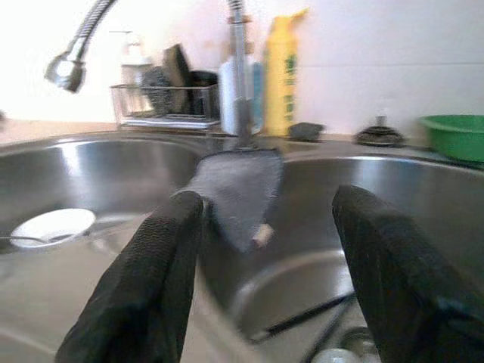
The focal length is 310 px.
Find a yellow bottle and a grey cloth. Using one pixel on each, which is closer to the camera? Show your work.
Yellow bottle: pixel (280, 72), depth ≈ 48.4 cm
Grey cloth: pixel (237, 185), depth ≈ 36.6 cm
Depths: 36.6 < 48.4
Closer: grey cloth
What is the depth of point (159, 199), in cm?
54.6
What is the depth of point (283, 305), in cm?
39.3
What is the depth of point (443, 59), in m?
0.446
